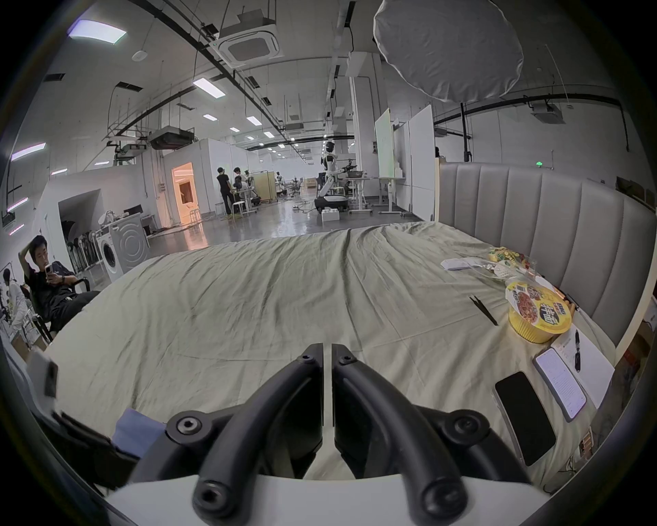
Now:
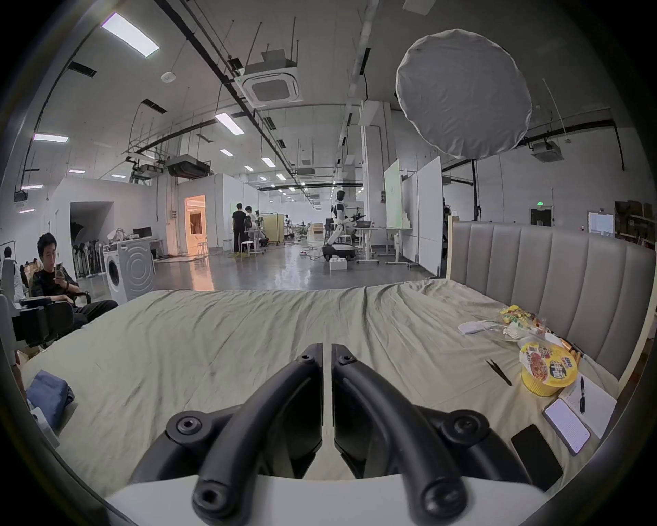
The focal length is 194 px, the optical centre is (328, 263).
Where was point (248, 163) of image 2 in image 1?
[234, 125]
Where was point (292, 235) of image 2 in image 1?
[284, 192]
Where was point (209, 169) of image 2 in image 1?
[193, 136]
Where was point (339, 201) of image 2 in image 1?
[329, 153]
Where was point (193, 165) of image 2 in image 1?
[176, 135]
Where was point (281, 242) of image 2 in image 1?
[274, 199]
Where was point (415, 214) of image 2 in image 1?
[408, 163]
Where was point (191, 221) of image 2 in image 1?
[181, 191]
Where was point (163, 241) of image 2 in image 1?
[154, 216]
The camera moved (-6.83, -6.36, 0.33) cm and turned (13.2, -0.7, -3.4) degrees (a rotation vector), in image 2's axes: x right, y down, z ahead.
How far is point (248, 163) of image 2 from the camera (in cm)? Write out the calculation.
Same point in image 1: (234, 125)
Lens distortion: too large to triangulate
Depth: about 710.3 cm
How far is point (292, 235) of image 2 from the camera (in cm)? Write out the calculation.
Same point in image 1: (284, 192)
Lens distortion: small
With the camera's turn undone = (284, 192) rotated by (-13.2, 0.7, 3.4) degrees = (292, 237)
Shift in y = 237 - 235 = 2 px, too small to triangulate
Depth: about 741.9 cm
